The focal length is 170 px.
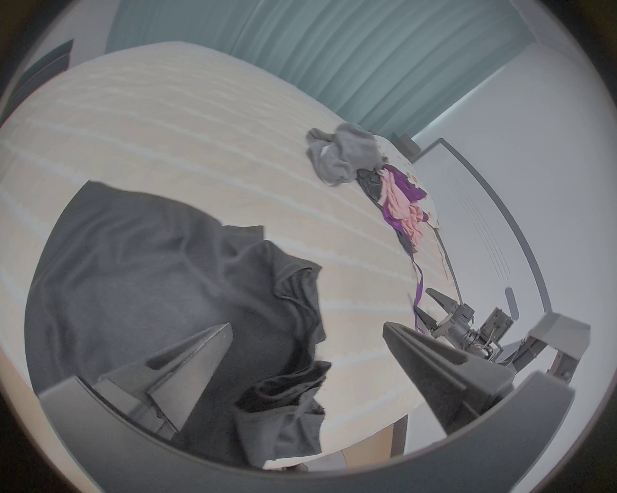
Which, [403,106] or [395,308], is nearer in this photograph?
[395,308]

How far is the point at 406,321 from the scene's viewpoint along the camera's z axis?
1.021 ft

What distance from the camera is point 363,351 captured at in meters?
0.213

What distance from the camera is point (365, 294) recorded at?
0.887 feet

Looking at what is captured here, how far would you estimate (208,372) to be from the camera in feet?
0.203

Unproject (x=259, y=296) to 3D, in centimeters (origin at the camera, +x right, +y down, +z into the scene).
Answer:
(-4.8, 4.9, 15.8)

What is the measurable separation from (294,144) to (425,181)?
44.24 inches

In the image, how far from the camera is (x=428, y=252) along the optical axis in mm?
615

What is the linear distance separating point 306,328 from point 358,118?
5.488 feet

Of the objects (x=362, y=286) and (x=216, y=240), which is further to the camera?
(x=362, y=286)

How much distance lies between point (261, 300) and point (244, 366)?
6.3 cm

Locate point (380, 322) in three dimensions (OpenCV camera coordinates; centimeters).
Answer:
(12.7, 13.1, 26.2)

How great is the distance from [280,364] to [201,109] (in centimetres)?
44.8

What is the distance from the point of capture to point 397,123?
120.4cm

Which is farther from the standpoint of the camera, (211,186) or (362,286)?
(362,286)

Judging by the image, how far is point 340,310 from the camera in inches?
8.83

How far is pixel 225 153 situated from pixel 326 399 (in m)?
0.369

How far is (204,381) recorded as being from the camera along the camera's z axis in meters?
0.057

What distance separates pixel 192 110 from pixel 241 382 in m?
0.432

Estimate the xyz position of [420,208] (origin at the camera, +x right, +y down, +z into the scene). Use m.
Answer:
(0.361, -0.123, 0.469)

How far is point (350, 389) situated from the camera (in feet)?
0.567

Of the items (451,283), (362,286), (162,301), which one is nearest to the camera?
(162,301)

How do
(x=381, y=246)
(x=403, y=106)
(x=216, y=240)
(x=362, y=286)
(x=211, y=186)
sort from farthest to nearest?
1. (x=403, y=106)
2. (x=381, y=246)
3. (x=362, y=286)
4. (x=211, y=186)
5. (x=216, y=240)
